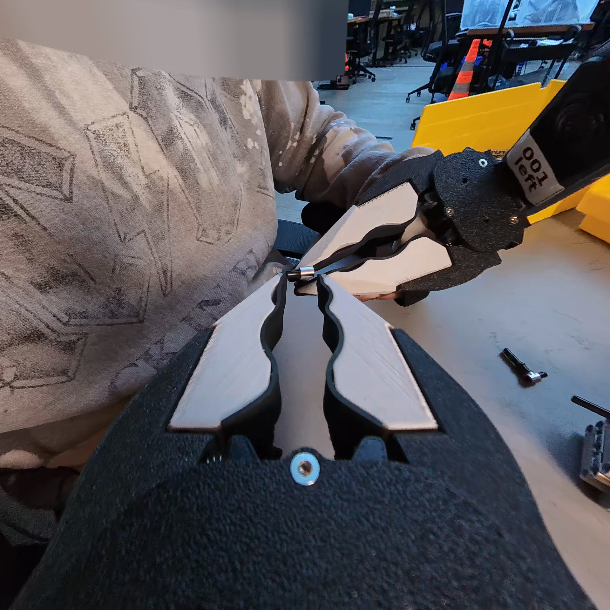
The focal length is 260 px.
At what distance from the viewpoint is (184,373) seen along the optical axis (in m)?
0.08

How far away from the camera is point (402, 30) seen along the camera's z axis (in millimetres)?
4519

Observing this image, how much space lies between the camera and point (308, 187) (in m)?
0.36

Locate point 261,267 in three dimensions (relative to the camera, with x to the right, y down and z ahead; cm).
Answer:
(-5.0, -4.4, 29.9)

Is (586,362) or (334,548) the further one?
(586,362)

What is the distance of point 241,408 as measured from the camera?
6.7 centimetres

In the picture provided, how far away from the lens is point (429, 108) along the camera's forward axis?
0.38 meters

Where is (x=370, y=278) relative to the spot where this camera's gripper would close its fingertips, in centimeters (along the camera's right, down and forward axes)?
(4.2, -0.3, 1.0)

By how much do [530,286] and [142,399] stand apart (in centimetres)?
34.5

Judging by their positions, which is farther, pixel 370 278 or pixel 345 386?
pixel 370 278

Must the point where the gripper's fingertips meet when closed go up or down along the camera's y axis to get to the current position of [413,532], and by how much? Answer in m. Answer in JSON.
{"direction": "down", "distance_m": 0.053}

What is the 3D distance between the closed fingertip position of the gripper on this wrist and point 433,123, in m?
0.41

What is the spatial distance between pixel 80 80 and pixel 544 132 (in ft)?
0.79

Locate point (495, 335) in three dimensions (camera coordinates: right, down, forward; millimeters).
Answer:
(172, 27, 231)

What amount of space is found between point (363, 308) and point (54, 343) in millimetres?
164

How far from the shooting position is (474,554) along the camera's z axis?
41 millimetres

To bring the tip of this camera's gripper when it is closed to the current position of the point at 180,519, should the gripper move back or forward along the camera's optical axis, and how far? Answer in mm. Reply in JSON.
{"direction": "back", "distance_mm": 108}

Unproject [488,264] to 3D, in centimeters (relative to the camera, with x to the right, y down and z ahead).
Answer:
(12.0, -2.6, 16.7)

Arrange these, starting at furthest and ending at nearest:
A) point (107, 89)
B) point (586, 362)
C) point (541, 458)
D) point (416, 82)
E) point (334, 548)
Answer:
point (416, 82)
point (586, 362)
point (541, 458)
point (107, 89)
point (334, 548)

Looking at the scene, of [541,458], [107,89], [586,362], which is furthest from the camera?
[586,362]

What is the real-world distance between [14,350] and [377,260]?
200mm

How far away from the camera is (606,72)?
0.10 meters

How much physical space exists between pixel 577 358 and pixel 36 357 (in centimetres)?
37.5

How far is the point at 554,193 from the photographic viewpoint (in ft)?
0.47

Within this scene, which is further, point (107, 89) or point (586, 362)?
point (586, 362)

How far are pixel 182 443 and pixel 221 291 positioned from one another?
17.9cm

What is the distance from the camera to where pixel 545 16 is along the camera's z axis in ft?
5.73
